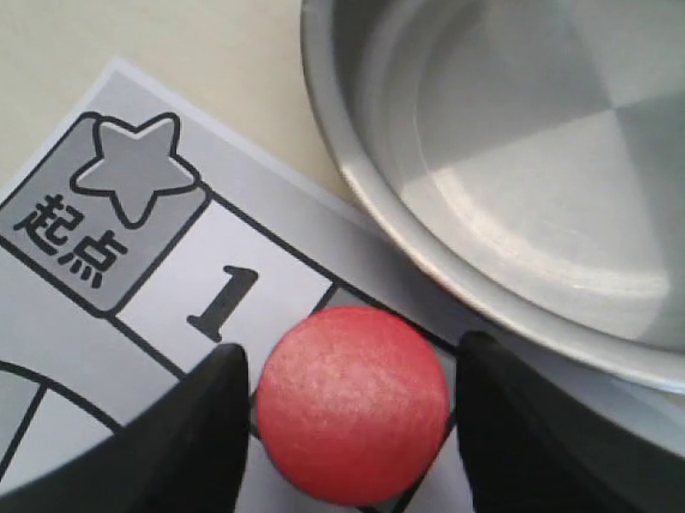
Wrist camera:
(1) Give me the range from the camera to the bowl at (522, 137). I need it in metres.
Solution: 0.177 metres
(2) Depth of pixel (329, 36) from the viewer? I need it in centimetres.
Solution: 14.1 centimetres
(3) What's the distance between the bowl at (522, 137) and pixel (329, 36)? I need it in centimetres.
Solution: 6.9 centimetres
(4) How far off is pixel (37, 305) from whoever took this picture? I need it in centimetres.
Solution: 16.7 centimetres
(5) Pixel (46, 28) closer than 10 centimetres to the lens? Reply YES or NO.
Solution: NO
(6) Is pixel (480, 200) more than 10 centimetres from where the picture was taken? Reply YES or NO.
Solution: YES
